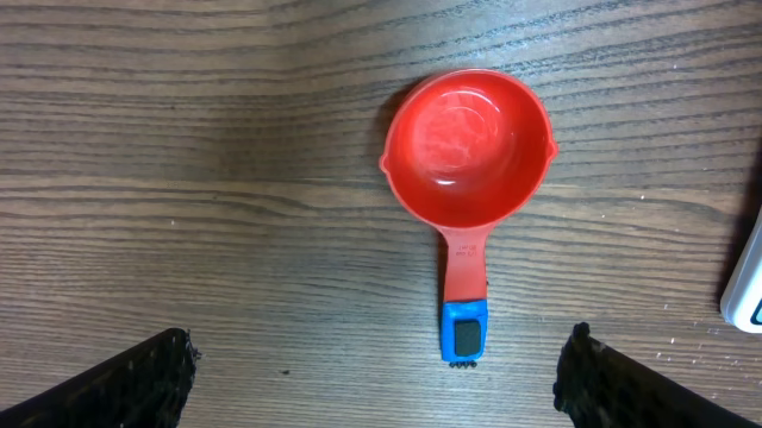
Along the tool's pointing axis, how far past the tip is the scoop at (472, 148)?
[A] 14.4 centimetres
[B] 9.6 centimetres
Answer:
B
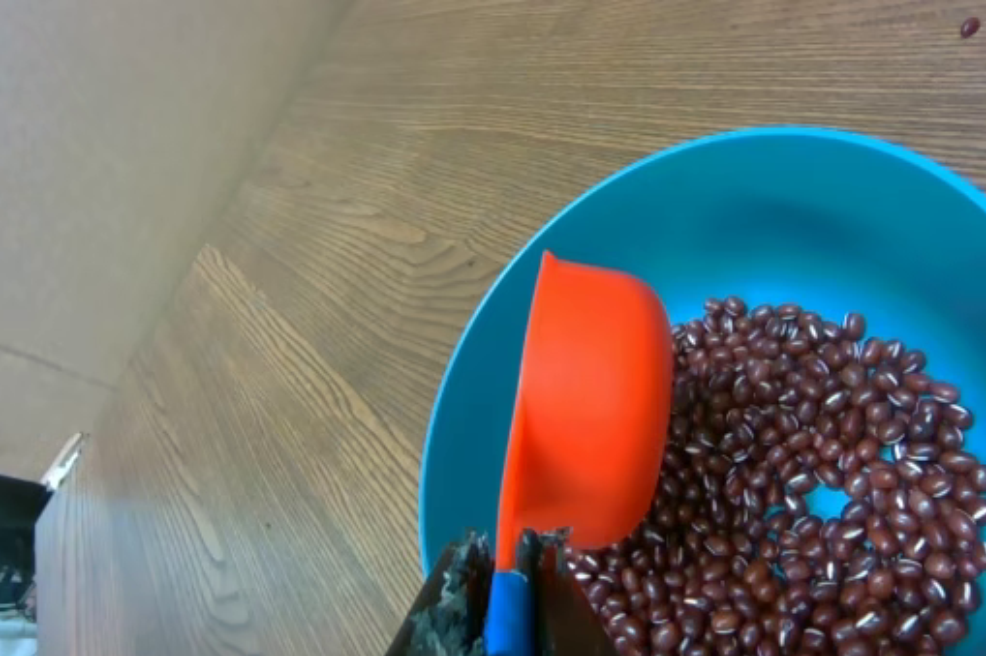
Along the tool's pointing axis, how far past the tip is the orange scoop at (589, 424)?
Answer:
2.5 centimetres
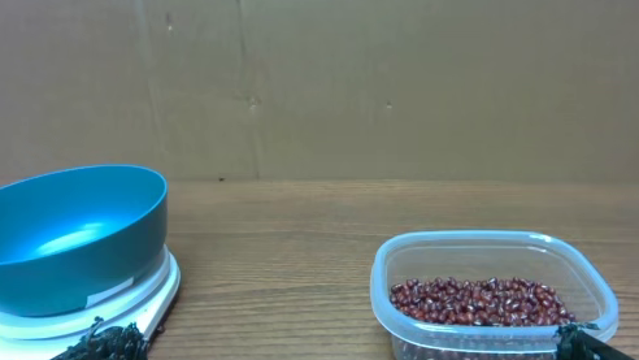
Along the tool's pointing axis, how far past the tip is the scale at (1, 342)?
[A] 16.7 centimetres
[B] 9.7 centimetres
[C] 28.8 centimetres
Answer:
A
